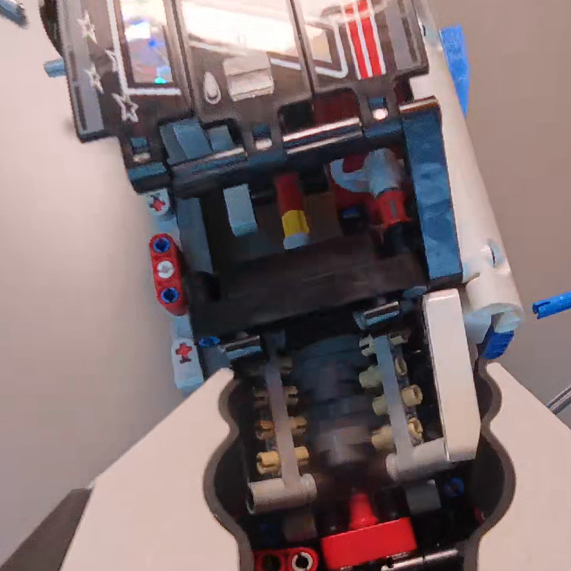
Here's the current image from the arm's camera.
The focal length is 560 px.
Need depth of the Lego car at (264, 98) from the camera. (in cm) 12.6 centimeters.
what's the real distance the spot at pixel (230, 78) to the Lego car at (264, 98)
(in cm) 0.8 centimeters.
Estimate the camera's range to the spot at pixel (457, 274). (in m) 0.122 meters.
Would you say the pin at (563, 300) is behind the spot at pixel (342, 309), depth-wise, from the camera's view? Yes.
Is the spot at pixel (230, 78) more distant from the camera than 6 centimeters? Yes.
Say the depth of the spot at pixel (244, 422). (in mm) 130 millimeters.
